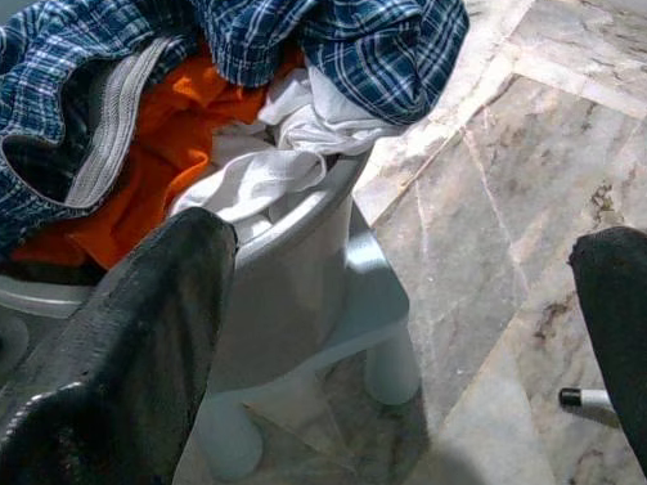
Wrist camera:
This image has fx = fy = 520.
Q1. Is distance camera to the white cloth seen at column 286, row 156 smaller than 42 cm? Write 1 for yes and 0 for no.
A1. 1

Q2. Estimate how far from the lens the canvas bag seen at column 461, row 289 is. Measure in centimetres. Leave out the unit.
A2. can't see any canvas bag

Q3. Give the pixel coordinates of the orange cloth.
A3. column 171, row 137

